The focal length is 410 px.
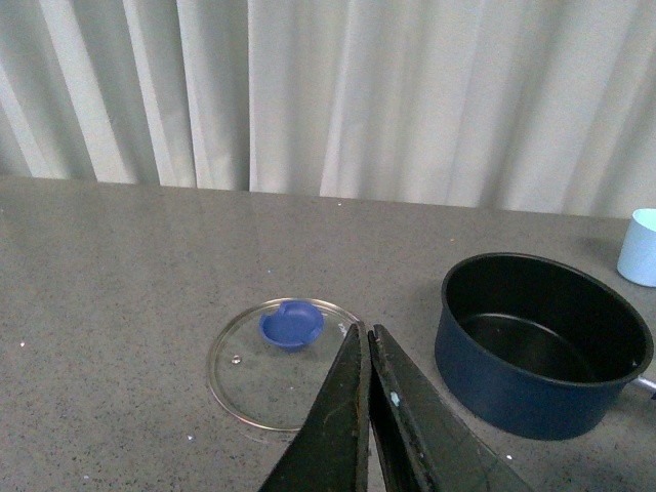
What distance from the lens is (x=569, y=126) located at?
61.2 centimetres

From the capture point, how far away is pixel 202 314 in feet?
1.540

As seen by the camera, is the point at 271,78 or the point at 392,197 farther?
the point at 392,197

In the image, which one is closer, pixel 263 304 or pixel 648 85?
pixel 263 304

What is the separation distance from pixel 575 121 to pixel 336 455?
698 millimetres

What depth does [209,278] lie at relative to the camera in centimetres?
52.7

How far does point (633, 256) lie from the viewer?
1.706 feet

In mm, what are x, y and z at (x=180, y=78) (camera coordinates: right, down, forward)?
(-238, -283, 661)

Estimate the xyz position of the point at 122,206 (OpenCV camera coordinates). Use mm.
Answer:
(-354, -79, 703)

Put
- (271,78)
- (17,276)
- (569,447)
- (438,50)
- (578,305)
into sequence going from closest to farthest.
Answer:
(569,447) < (578,305) < (17,276) < (438,50) < (271,78)

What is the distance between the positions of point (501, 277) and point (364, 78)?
372 millimetres

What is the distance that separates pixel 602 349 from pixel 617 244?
30.7 cm

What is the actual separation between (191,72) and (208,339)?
0.417m

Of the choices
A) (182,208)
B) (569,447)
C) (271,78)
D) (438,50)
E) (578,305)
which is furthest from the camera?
(182,208)

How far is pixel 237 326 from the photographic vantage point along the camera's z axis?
44.7 centimetres

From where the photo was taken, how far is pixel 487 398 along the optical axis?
0.338m

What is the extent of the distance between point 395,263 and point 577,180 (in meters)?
0.367

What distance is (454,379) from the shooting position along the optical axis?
369 mm

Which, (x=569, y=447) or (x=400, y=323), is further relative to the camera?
(x=400, y=323)

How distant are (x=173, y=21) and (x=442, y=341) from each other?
0.595m

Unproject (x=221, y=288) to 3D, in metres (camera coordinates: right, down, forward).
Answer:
(-0.131, 0.045, 0.511)

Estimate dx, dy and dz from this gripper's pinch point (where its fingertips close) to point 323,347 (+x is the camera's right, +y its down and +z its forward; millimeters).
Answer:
(-13, 78, 324)

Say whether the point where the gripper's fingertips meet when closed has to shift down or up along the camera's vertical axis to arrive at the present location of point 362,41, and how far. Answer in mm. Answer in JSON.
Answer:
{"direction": "up", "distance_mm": 328}

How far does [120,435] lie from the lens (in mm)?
338

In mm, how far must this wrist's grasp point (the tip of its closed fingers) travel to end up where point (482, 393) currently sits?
284

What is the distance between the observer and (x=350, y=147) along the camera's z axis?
2.257 feet

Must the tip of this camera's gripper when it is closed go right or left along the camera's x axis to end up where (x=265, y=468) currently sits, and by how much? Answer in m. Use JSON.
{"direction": "left", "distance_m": 0.056}
